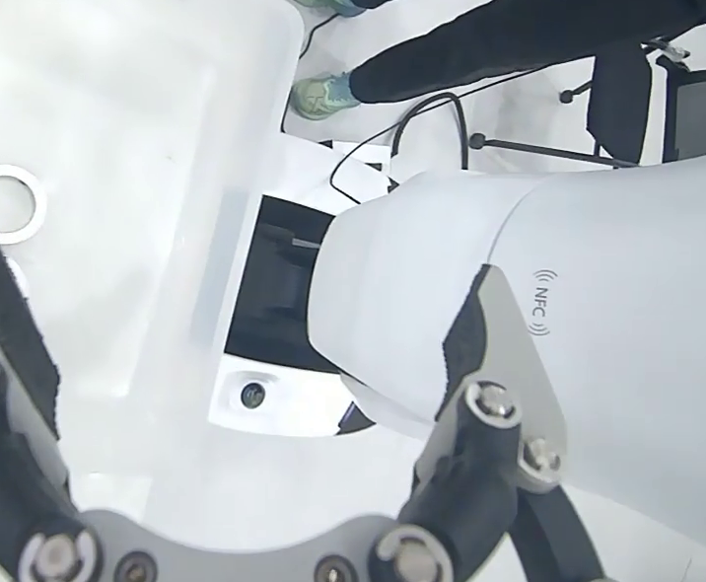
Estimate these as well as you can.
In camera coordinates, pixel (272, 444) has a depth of 1.354 m.
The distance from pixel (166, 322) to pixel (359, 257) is 0.162 m.
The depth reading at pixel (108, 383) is 0.313 m.
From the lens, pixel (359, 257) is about 0.395 m away.
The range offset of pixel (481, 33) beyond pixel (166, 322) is 0.586 m.
